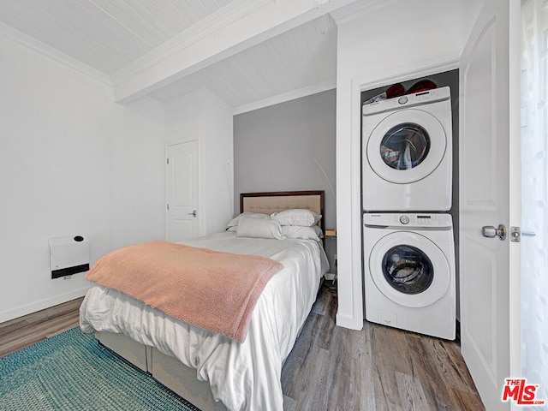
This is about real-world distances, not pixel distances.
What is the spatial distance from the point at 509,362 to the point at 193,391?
1.39 metres

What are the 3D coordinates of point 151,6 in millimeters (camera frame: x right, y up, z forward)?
(-1024, 1659, 1665)

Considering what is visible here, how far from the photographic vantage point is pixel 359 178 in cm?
171

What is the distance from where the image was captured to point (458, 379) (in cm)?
120

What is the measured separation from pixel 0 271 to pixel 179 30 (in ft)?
9.32

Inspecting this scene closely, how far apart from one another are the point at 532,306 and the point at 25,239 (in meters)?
3.90

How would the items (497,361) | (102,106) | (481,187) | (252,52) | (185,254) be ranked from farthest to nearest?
(102,106)
(252,52)
(185,254)
(481,187)
(497,361)

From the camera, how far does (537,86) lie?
96 cm

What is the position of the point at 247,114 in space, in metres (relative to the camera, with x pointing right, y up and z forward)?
(-0.43, 1.52, 3.33)

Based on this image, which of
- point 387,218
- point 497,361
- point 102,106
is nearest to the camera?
point 497,361

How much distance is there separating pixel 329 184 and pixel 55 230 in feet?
10.7

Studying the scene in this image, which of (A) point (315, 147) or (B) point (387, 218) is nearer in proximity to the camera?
(B) point (387, 218)

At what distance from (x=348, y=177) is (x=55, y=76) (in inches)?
130

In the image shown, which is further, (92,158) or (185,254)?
(92,158)

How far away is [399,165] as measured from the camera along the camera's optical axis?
5.40 ft

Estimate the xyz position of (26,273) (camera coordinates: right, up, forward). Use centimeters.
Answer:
(-251, -69, 202)

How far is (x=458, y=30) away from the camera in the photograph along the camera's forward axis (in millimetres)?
1418

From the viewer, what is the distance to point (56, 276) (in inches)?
85.0

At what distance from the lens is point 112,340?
1.37 metres

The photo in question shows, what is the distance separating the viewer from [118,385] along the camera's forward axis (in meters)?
1.18

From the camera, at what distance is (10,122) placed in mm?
1920

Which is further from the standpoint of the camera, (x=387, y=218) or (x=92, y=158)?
(x=92, y=158)

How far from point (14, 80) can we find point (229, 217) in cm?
268
